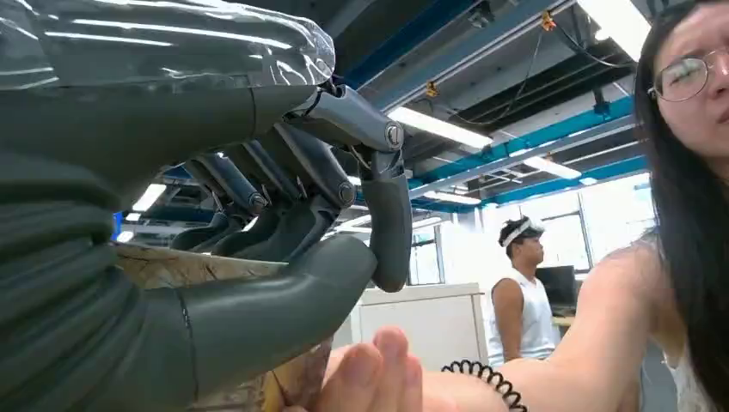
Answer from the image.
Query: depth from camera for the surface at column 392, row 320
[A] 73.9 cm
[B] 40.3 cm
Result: [B]
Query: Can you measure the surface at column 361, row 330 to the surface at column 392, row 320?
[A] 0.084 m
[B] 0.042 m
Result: [B]
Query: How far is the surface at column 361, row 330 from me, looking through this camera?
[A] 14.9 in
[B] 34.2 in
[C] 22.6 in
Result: [A]
